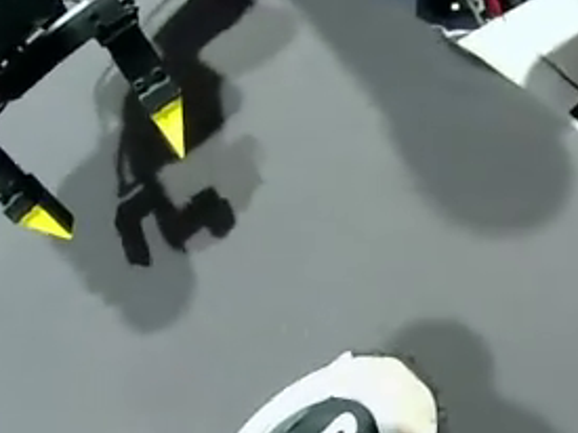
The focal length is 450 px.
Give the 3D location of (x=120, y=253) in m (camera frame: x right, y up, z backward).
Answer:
(-0.145, -0.025, -0.366)

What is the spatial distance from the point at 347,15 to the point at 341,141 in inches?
6.63

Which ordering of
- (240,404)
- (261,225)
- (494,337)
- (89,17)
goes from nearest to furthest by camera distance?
(89,17) < (494,337) < (240,404) < (261,225)

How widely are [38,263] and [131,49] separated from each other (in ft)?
0.88

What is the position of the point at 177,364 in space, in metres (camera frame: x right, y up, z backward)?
(-0.085, -0.104, -0.309)

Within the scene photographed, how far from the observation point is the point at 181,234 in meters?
0.36

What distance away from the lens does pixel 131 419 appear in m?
0.30

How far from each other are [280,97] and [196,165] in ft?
0.31

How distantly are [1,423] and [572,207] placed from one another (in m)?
0.54

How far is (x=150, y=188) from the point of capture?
0.39 meters

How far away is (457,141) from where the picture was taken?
0.33 m

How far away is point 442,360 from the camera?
0.27 metres

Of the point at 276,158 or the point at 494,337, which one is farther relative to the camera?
the point at 276,158

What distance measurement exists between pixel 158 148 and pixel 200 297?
15.9cm

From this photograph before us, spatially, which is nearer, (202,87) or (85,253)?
(85,253)

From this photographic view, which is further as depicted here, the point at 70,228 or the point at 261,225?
the point at 261,225

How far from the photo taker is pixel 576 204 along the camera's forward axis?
288 mm

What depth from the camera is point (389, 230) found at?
1.030 feet

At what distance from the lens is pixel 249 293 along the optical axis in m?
0.32

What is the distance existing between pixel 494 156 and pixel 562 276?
0.353 feet

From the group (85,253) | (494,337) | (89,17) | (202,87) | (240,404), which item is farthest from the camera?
(202,87)

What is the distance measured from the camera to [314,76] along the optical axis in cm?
39.8

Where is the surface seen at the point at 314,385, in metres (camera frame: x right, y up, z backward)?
(0.011, -0.078, -0.195)
